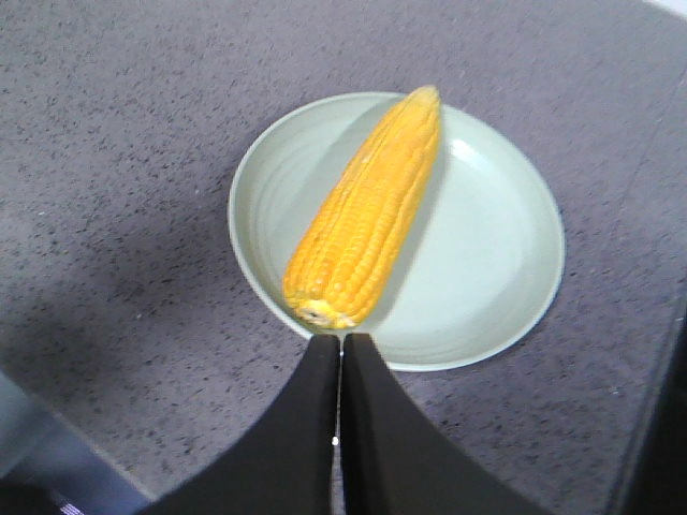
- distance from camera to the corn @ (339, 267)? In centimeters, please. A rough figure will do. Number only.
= 26
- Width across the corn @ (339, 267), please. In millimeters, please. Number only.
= 47
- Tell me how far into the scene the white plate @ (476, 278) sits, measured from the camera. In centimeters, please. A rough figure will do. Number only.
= 32
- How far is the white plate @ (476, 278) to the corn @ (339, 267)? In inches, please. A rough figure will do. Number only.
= 4
